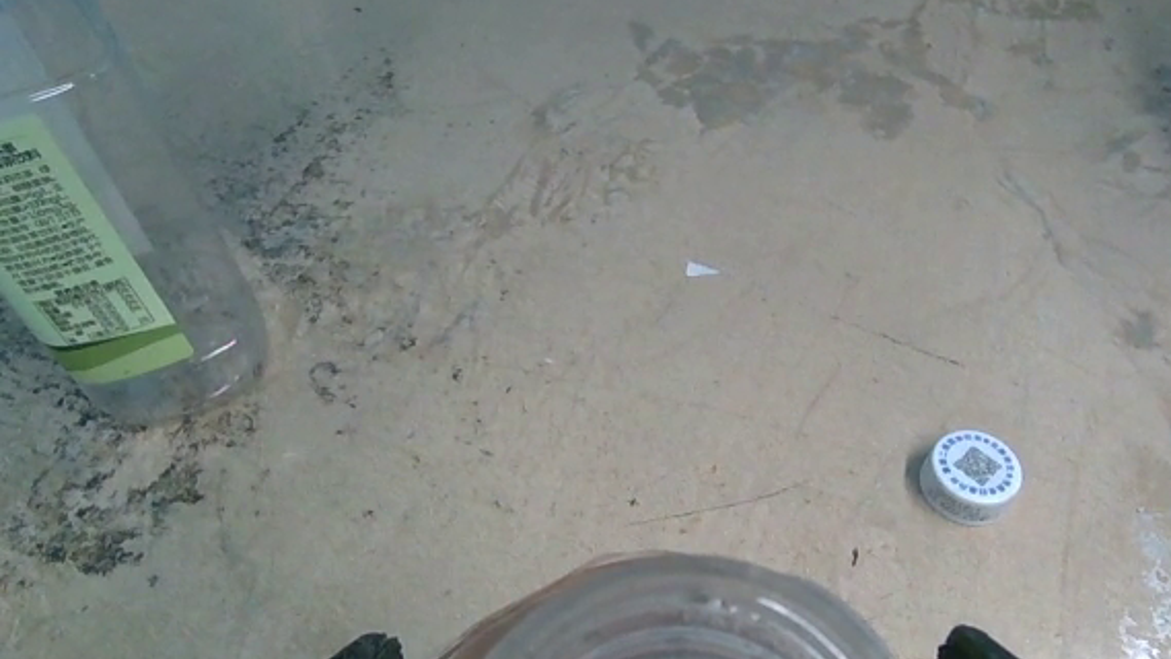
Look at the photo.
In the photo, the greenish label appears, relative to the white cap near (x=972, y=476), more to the left.
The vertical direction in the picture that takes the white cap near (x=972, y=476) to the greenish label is up.
